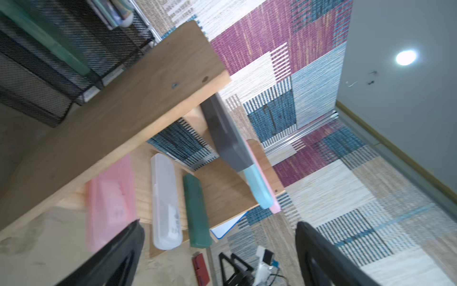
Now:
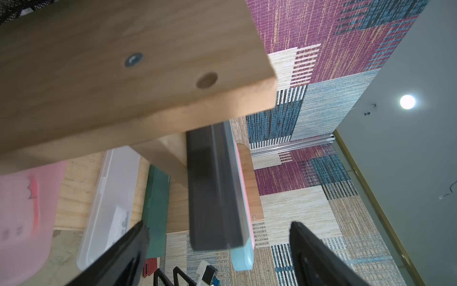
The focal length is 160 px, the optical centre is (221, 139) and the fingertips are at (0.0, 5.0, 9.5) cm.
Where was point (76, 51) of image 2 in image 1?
[145, 93]
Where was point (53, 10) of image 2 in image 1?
[115, 84]
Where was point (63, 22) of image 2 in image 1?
[128, 87]
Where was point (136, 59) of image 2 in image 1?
[175, 84]
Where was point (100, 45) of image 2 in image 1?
[155, 87]
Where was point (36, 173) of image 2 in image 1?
[121, 180]
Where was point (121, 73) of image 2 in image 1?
[171, 91]
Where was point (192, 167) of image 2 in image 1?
[210, 125]
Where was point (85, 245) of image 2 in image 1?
[155, 230]
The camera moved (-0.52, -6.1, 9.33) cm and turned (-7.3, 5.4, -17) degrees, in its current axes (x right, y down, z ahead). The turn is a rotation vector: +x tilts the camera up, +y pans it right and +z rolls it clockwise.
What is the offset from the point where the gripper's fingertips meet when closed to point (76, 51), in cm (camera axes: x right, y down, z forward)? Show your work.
Match in image 1: (145, 93)
Lens distortion: small
Corrected for the turn = (145, 93) rotated by (7.3, -5.4, 17) degrees = (143, 42)
Parallax in x = 143 − 76 = 67 px
Pixels from centre = 143 − 221 = -78 px
Depth = (focal length × move right − pixels from centre × move ahead) / parallax = (160 × (-0.52) − (-78) × 9.33) / 67 = (-83.2 − (-727.74)) / 67 = 644.54 / 67 = 9.6 cm
Right of the camera ≈ -8.7 cm
Down from the camera ≈ -4.9 cm
From the fingertips = (right, down, depth) − fingertips = (-8.7, -4.9, 9.6) − (0.0, 5.0, 9.5) = (-8.7, -9.9, 0.1) cm
Would closing now pinch that exact spot? no
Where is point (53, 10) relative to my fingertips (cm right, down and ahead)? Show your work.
Match in image 1: (115, 84)
Lens distortion: small
Corrected for the turn = (115, 84) rotated by (7.3, -5.4, 17) degrees = (111, 20)
Parallax in x = 111 − 53 = 58 px
Pixels from centre = 111 − 221 = -110 px
Depth = (focal length × move right − pixels from centre × move ahead) / parallax = (160 × (-0.52) − (-110) × 9.33) / 58 = (-83.2 − (-1026.3)) / 58 = 943.1 / 58 = 16.3 cm
Right of the camera ≈ -17.2 cm
Down from the camera ≈ -12.4 cm
From the fingertips = (right, down, depth) − fingertips = (-17.2, -12.4, 16.3) − (0.0, 5.0, 9.5) = (-17.2, -17.4, 6.8) cm
Would closing now pinch that exact spot? no
